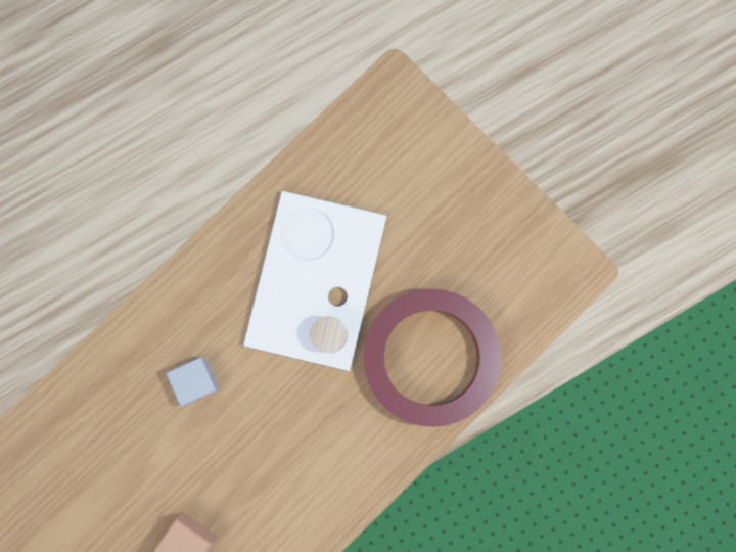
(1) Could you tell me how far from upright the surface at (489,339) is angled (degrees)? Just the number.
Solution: 90
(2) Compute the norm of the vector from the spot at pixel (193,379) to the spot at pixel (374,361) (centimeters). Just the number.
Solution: 14.4
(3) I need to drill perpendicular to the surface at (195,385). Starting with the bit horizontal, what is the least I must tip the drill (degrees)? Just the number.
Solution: 90
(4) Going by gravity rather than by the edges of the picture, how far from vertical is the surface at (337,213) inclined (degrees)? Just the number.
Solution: 90
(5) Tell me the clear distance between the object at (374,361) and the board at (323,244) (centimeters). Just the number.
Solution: 0.7
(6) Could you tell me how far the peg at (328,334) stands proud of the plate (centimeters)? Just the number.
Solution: 2.5
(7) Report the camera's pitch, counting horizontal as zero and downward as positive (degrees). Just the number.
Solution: 85
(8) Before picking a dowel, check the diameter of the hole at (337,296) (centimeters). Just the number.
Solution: 1.7
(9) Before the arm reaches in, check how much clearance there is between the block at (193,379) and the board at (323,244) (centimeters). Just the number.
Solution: 3.3
